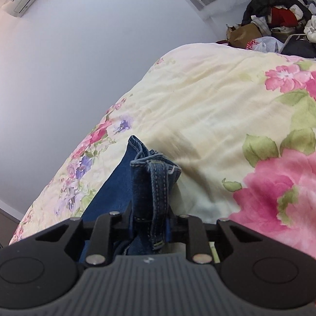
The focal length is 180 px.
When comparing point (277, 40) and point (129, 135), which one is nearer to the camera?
point (129, 135)

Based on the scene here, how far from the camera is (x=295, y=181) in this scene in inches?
5.33

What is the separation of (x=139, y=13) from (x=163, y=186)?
71.57 inches

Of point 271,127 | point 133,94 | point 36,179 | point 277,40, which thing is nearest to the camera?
point 271,127

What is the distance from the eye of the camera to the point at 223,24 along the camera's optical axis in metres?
1.484

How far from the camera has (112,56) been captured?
1.476m

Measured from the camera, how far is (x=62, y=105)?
1618 millimetres

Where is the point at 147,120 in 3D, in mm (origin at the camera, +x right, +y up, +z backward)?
(-25, 89, -430)

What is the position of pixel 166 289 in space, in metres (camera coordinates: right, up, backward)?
(0.003, -0.037, -0.042)

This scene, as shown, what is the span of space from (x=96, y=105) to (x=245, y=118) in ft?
5.575

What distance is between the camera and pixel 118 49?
4.754 ft

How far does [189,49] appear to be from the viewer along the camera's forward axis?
50.8 cm

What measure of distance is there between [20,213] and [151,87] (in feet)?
11.050

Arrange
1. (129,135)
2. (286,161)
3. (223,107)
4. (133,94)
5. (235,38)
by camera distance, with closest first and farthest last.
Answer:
(286,161)
(223,107)
(129,135)
(133,94)
(235,38)

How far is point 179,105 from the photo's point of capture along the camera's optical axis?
0.365 m

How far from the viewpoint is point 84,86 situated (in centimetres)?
156.7

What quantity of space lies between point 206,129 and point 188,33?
173.7 cm

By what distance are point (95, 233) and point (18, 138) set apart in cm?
234.5

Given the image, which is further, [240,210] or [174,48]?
[174,48]

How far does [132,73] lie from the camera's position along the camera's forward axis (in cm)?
160.0

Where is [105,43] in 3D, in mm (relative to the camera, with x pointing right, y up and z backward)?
(-467, 1056, -1395)

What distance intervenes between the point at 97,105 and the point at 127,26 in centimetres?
83.8

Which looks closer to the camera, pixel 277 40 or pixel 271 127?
pixel 271 127
